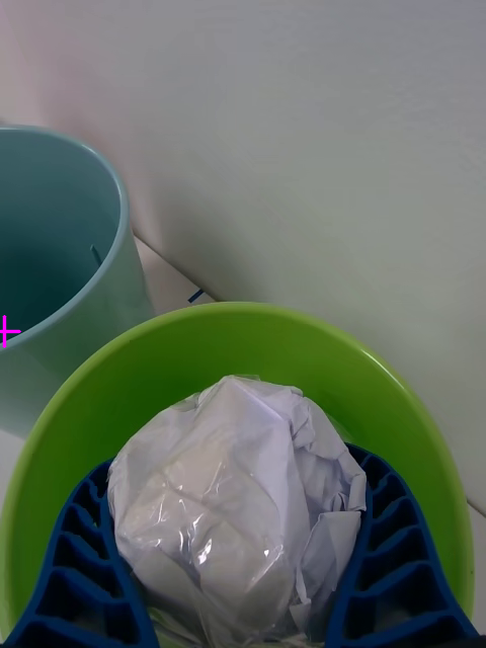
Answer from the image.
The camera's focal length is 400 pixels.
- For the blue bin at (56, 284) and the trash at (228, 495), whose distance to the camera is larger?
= blue bin
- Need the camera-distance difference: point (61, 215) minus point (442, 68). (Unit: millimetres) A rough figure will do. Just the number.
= 133
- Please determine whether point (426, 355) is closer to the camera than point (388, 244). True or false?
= False
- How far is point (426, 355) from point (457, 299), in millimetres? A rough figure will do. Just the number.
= 60
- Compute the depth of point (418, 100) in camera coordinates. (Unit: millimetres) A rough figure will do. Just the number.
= 178
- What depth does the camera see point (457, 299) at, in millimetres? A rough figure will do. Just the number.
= 232
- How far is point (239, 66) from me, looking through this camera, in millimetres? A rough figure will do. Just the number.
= 232
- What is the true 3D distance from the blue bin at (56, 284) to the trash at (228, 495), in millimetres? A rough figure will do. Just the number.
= 323
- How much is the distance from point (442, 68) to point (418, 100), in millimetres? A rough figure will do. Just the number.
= 16
